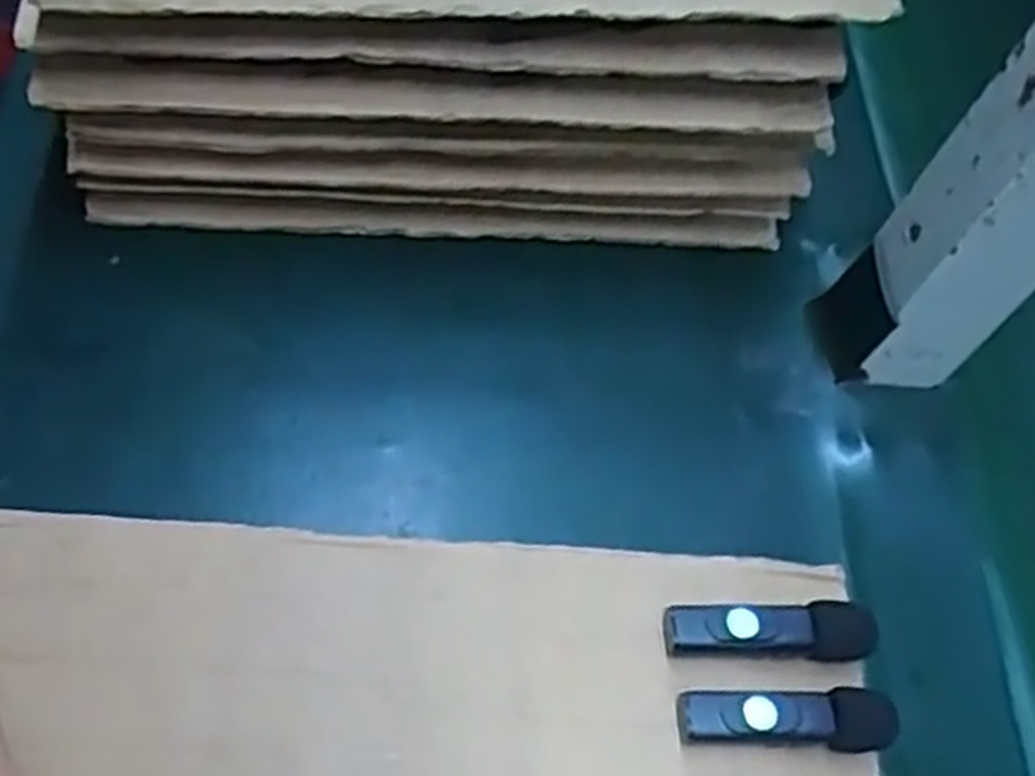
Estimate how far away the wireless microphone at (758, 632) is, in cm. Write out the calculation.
Edge pixels: (664, 631), (877, 631)
Physical size parallel to the image plane ~ 6.8 cm
Size in pixels = 877 - 664 = 213 px
Focal length ~ 1050 px
Distance = focal length * physical size / size in pixels = 1050 * 6.8 / 213 = 33.5 cm
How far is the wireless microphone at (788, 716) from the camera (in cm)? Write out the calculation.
Edge pixels: (677, 719), (898, 719)
Physical size parallel to the image plane ~ 6.8 cm
Size in pixels = 898 - 677 = 221 px
Distance = focal length * physical size / size in pixels = 1050 * 6.8 / 221 = 32.3 cm
